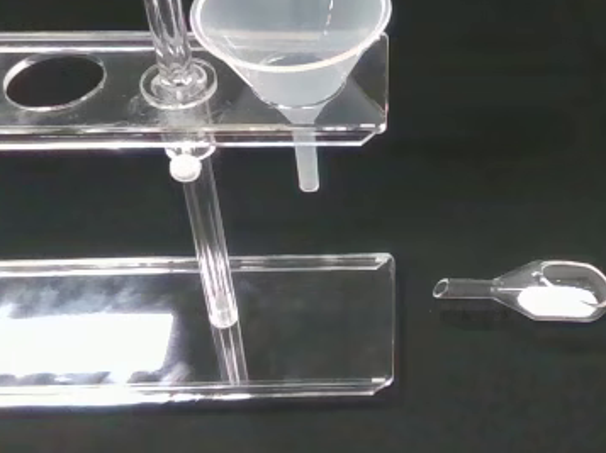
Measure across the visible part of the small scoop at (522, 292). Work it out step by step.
Real size ≈ 3.0 cm
Endpoints: (522, 314), (524, 264)
Size in pixels = √((524 − 522)² + (314 − 264)²) = 50 px
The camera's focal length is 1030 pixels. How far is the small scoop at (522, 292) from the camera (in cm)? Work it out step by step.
Distance from the camera = focal length × real size ÷ size in pixels = 1030 × 3.0 ÷ 50 = 61.8 cm
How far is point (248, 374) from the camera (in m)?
0.581
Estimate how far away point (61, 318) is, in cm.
60.7
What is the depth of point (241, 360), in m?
0.587
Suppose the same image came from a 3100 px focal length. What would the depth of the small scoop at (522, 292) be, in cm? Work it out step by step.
Distance from the camera = focal length × real size ÷ size in pixels = 3100 × 3.0 ÷ 50 = 186.0 cm
